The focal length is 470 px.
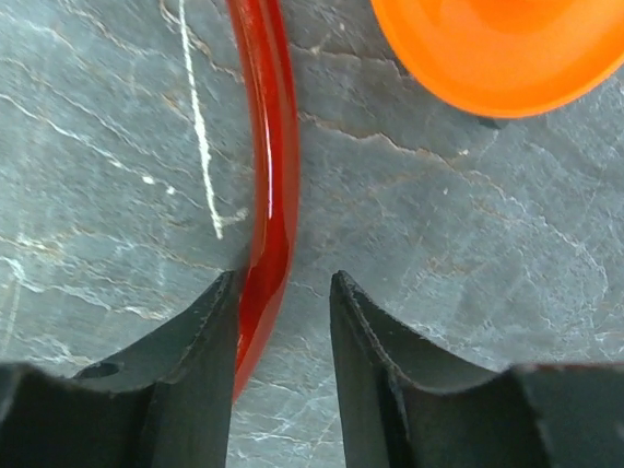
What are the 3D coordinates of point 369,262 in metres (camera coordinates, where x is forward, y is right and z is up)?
(0.167, 0.020, -0.010)

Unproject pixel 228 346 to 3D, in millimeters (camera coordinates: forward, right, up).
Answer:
(115, -20, -27)

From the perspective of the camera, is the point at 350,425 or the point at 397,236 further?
the point at 397,236

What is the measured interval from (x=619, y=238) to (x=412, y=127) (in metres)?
0.115

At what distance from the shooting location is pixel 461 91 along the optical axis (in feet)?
0.411

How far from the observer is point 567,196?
0.185 m

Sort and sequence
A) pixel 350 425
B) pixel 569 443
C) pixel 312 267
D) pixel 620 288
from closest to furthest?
pixel 569 443
pixel 350 425
pixel 312 267
pixel 620 288

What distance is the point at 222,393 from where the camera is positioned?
0.106m

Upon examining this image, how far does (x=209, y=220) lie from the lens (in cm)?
14.3

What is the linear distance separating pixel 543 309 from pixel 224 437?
151 millimetres

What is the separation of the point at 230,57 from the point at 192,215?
4.7 cm

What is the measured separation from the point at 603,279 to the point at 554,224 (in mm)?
45

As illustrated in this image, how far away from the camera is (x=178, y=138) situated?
131 millimetres

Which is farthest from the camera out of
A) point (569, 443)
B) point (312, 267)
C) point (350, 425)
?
point (312, 267)

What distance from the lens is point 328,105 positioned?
0.464 ft

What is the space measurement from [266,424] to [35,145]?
0.412 ft

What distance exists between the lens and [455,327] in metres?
0.192

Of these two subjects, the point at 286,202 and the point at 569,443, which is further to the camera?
the point at 286,202

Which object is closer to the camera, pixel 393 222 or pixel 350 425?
pixel 350 425

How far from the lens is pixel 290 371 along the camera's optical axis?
0.571 feet

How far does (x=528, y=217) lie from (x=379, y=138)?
0.073 meters

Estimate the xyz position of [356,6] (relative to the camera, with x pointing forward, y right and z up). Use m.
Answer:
(0.133, 0.013, 0.065)

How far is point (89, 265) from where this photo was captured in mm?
136
